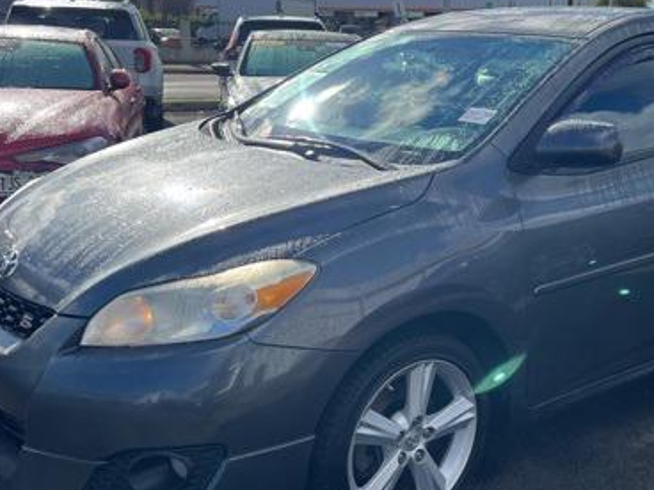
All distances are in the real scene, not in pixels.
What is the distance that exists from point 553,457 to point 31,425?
1976 mm

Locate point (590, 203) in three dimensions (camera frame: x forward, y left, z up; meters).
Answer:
(3.11, -0.96, 0.15)

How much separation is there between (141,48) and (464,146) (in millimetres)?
9309

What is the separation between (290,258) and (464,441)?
97 centimetres

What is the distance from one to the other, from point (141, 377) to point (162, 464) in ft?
0.87

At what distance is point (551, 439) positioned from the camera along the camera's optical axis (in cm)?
357

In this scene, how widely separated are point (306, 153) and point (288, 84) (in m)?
1.05

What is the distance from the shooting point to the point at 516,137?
2.99 meters

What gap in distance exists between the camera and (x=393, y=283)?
2.58 meters

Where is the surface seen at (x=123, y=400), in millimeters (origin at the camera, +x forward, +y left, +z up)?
(2384, 537, -413)

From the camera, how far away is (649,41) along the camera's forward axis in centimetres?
348

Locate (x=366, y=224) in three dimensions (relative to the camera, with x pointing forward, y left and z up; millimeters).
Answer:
(2635, -122, 62)

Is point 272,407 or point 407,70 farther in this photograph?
point 407,70

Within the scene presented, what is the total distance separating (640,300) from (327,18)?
50915mm

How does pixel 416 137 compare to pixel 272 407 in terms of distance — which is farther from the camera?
pixel 416 137

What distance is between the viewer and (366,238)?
260 centimetres

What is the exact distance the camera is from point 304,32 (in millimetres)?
11048

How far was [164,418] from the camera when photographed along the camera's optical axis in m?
2.38

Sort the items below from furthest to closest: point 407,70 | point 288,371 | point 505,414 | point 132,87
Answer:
point 132,87 → point 407,70 → point 505,414 → point 288,371

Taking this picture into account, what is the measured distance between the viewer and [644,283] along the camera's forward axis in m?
3.32

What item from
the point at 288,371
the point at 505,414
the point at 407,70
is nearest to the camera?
the point at 288,371

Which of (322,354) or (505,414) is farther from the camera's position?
(505,414)

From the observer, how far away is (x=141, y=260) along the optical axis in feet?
8.40
